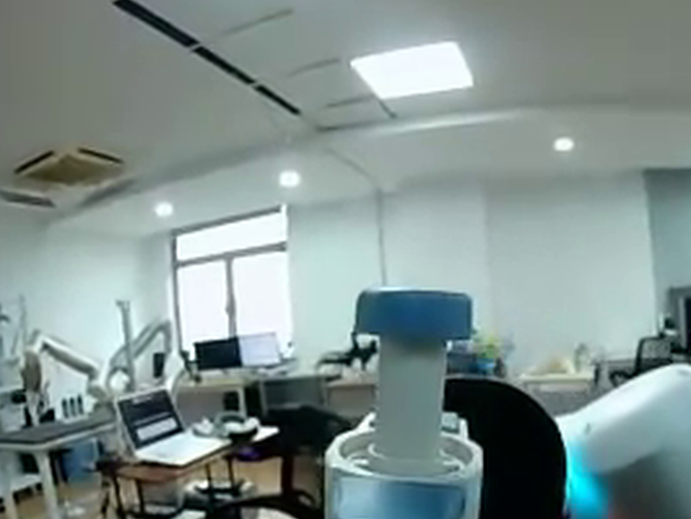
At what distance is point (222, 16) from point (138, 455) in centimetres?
191.1

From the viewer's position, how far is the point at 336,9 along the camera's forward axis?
2414 millimetres

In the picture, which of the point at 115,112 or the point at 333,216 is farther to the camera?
the point at 333,216

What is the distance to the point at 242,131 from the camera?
3.91m

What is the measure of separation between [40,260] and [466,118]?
4110 millimetres

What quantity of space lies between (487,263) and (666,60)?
110.53 inches

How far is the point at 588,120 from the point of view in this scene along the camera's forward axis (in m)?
3.66

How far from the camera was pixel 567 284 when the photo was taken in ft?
16.15

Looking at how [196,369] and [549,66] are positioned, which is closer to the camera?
[549,66]

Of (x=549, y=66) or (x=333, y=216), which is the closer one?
(x=549, y=66)

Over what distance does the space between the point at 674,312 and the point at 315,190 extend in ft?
12.07

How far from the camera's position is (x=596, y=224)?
4906mm

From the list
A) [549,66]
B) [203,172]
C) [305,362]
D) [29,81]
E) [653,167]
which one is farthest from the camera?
[305,362]

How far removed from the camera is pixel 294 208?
5.97 m

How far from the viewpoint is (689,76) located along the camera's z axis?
289.1 centimetres

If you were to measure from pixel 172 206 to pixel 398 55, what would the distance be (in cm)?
324.3

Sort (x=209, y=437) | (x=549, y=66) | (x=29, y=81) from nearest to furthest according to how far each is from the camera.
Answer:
1. (x=209, y=437)
2. (x=29, y=81)
3. (x=549, y=66)

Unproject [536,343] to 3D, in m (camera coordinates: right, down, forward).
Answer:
(1.794, 0.773, 4.939)

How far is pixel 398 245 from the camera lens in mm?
5503

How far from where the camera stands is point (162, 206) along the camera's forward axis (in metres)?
5.26

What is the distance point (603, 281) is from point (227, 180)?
357.0 centimetres

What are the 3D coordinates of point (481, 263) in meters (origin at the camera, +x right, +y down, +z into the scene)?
(1.298, 0.023, 5.192)

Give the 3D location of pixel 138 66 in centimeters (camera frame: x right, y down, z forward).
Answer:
(-111.1, -105.9, 267.1)
